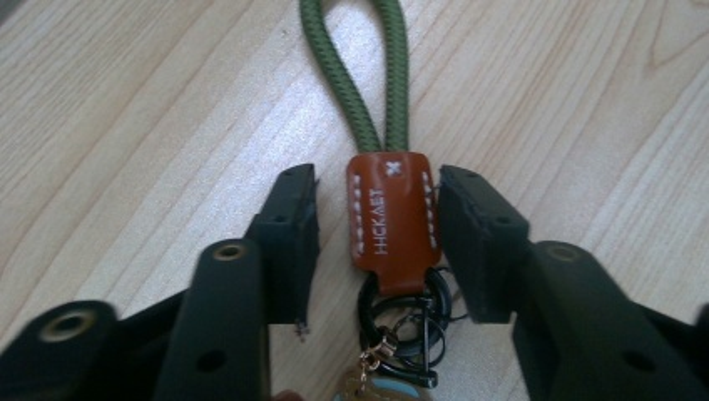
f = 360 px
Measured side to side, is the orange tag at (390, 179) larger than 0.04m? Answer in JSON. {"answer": false}
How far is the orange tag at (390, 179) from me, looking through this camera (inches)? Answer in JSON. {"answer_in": 4}
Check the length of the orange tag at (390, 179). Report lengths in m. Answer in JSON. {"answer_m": 0.04}
